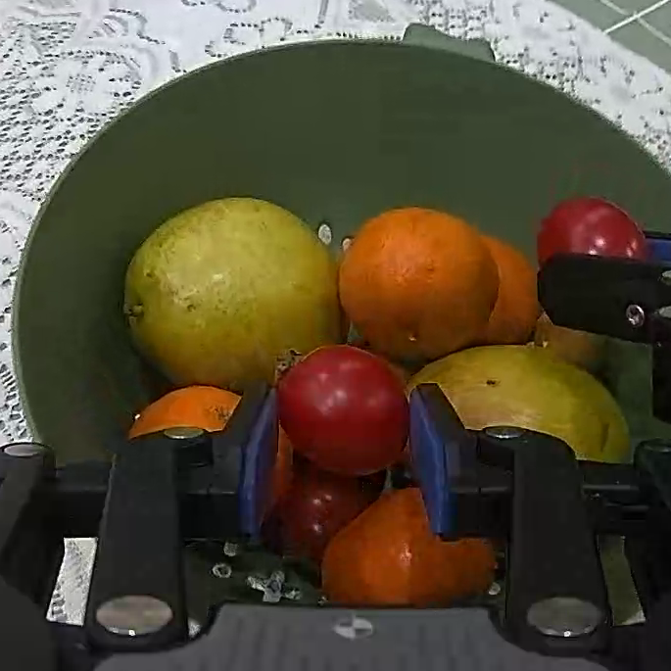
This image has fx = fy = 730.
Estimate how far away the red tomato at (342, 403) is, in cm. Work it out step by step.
Real span ≈ 2.7 cm
Edge pixels: (342, 346), (342, 473)
Apparent span = 473 − 346 = 127 px
Depth = focal length × real span / apparent span = 730 × 2.7 / 127 = 15.5 cm
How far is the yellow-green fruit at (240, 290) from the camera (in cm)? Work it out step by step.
Real span ≈ 6.4 cm
Edge pixels: (129, 326), (334, 261)
Apparent span = √((334 − 129)² + (326 − 261)²) = 215 px
Depth = focal length × real span / apparent span = 730 × 6.4 / 215 = 21.7 cm
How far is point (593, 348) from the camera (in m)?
0.222
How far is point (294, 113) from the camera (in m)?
0.252
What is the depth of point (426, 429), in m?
0.123
